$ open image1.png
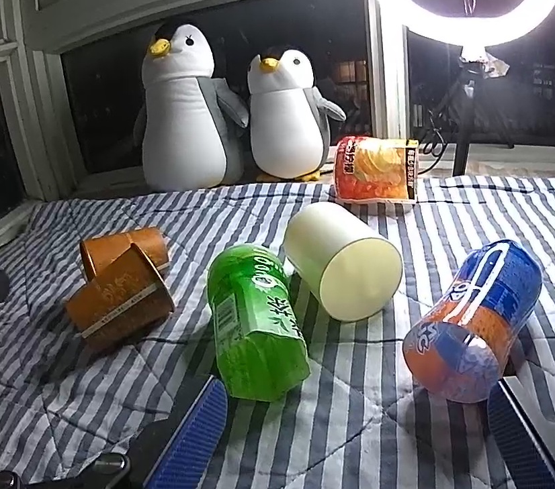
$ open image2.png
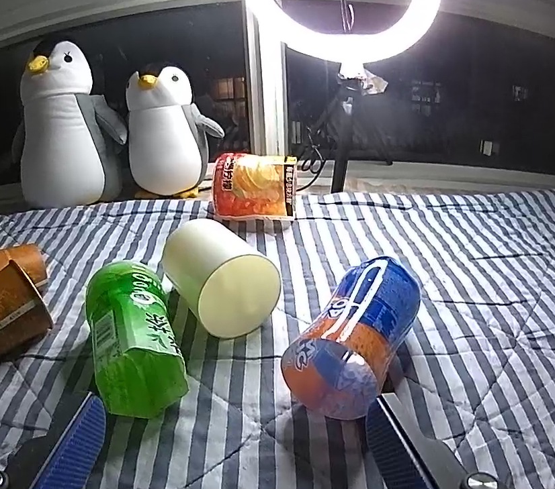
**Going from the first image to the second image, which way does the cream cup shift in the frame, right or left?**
Left.

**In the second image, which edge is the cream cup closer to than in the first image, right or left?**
Left.

